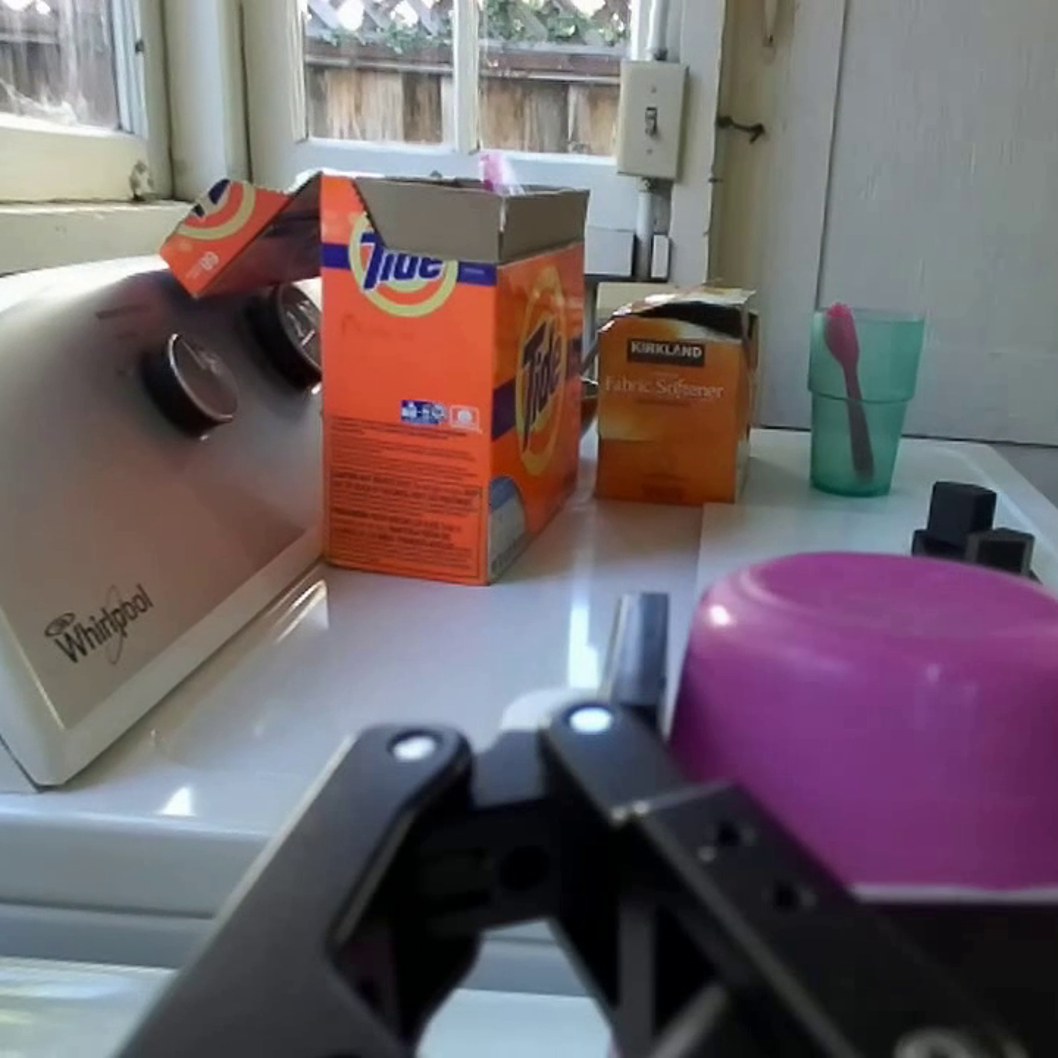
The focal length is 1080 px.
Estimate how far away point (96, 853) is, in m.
0.381
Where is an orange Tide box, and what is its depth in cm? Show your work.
Pixel: (422, 440)
Edge pixels: (363, 569), (376, 178)
Apparent span = sqrt((376 - 363)^2 + (569 - 178)^2) = 391 px
Actual span: about 21.6 cm
Depth = focal length * actual span / apparent span = 1080 * 21.6 / 391 = 59.7 cm
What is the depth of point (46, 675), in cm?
39.0
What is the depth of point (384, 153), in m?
1.207
